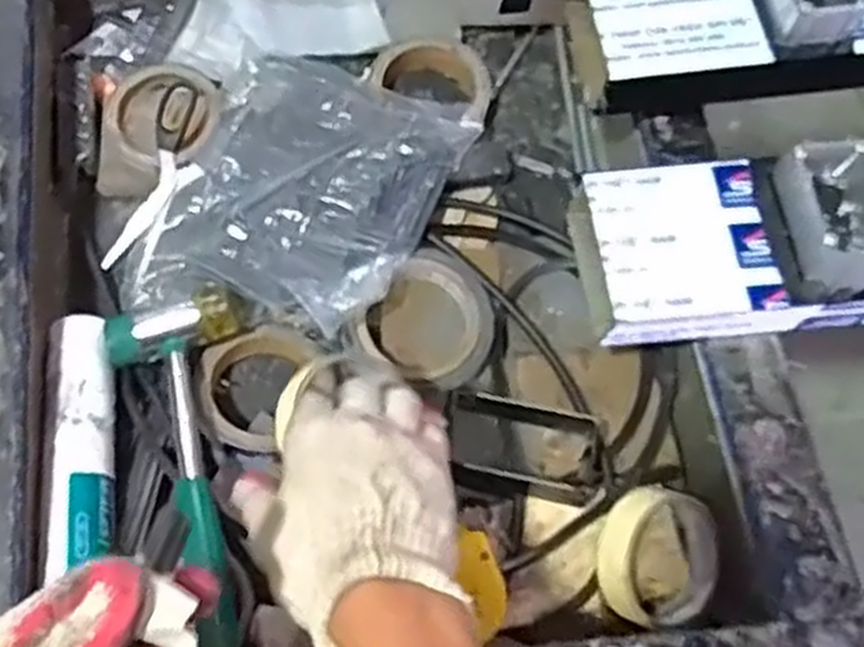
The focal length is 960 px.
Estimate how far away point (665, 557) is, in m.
0.607
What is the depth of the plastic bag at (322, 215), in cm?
72.5
